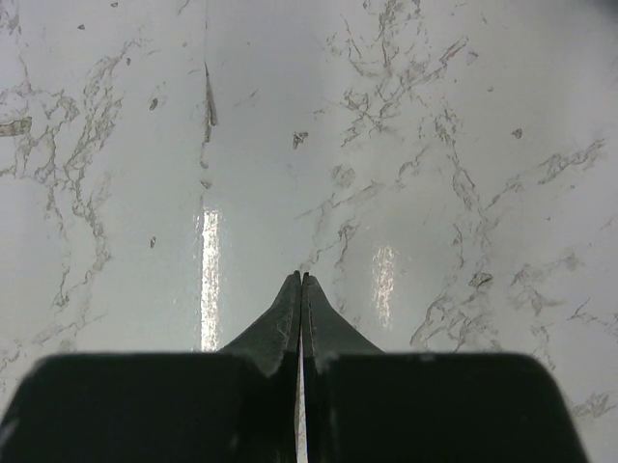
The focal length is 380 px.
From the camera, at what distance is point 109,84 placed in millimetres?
212

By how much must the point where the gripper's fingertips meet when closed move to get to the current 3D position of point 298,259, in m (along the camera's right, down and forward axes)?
(-0.003, -0.005, 0.065)

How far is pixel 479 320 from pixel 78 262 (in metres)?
0.23

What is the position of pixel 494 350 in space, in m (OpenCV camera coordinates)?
(0.108, 0.068, 0.216)

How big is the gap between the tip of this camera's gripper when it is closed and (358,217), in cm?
7.4

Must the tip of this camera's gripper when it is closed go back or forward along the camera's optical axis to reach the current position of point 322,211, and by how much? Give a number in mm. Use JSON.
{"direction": "forward", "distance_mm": 62}

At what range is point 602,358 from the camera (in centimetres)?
20.9

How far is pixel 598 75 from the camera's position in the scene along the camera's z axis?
0.650ft

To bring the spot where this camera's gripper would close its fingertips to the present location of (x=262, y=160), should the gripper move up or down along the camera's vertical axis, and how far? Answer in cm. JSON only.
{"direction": "up", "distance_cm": 6.1}

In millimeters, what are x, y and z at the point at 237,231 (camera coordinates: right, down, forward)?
(-40, 0, 214)

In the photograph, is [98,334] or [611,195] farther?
[98,334]

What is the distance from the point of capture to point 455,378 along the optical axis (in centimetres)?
3.3

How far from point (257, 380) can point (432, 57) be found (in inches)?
8.20

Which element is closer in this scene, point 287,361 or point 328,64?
point 287,361

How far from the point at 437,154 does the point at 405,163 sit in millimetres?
18

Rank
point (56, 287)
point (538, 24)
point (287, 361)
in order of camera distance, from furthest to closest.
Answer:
point (56, 287)
point (538, 24)
point (287, 361)

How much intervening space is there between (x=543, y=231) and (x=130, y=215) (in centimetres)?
23.2

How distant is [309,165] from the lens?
8.25 inches

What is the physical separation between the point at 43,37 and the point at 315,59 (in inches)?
6.11

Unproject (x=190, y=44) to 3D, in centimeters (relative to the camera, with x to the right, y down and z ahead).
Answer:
(-6.5, -10.4, 20.8)

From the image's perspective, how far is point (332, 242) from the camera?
212mm

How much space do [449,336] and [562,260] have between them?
0.244 feet

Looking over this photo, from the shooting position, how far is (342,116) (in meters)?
0.21

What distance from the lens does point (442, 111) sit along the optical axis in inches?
8.02

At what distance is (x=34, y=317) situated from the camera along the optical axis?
225 millimetres

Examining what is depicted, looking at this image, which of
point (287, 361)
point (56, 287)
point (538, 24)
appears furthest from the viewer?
point (56, 287)

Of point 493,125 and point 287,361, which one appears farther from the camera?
point 493,125
